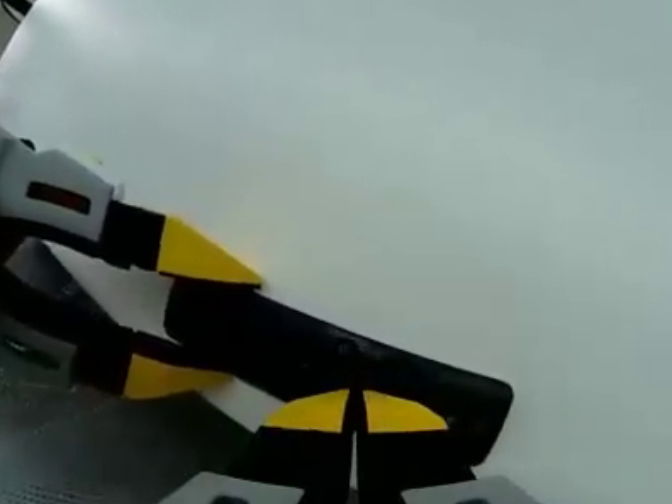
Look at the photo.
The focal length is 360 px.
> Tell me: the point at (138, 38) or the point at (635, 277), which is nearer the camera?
The point at (635, 277).
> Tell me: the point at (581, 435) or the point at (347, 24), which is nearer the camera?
The point at (581, 435).
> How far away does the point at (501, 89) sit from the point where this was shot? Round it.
14 cm.
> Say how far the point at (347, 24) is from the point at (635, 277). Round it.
19 cm.
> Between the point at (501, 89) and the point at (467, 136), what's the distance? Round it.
3 cm.
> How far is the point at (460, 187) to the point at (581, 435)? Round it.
12 cm.
